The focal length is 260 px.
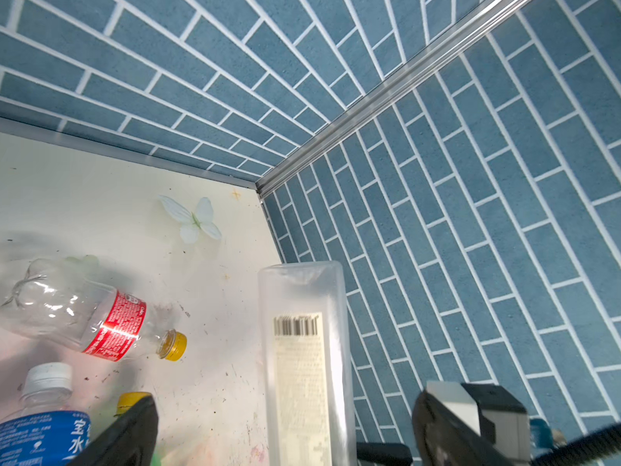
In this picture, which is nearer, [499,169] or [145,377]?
[145,377]

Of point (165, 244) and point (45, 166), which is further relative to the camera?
point (165, 244)

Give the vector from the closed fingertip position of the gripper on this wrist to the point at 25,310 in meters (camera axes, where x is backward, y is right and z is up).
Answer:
(-0.097, -0.223, 0.000)

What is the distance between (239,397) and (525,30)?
0.70 m

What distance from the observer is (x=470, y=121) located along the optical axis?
0.51 m

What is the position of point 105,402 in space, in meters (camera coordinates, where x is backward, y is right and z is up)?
(-0.234, -0.210, -0.161)

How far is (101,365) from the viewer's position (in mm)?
243

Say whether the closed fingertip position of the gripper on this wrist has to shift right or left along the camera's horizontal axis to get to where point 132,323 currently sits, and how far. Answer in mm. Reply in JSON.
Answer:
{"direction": "left", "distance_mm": 163}

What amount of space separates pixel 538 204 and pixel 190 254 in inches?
22.23

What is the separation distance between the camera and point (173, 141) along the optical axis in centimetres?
43.6

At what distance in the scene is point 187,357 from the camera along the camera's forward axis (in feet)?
1.06

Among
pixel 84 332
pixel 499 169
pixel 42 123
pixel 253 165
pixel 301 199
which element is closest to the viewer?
pixel 84 332

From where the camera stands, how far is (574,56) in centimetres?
45.5

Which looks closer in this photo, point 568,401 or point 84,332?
point 84,332

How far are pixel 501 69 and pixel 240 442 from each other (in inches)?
26.93

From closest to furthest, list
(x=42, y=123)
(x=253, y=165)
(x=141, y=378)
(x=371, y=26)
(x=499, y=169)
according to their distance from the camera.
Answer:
(x=141, y=378) < (x=42, y=123) < (x=371, y=26) < (x=499, y=169) < (x=253, y=165)

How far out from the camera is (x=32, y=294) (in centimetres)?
18.9

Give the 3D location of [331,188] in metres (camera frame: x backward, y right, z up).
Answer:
(-0.631, 0.044, 0.094)

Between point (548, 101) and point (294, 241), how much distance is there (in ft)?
1.67

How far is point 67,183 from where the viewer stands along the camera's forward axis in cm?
29.1

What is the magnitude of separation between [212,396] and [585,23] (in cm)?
73.0

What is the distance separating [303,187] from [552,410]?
1.967 feet

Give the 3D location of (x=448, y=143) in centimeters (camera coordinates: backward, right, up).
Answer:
(-52.4, 25.1, 15.0)

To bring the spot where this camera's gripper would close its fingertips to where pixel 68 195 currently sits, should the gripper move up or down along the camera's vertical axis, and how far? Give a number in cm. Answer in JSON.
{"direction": "up", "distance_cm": 10.0}

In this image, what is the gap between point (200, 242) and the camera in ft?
1.39

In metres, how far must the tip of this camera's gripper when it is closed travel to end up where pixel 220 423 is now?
0.32

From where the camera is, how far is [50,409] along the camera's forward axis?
0.584 ft
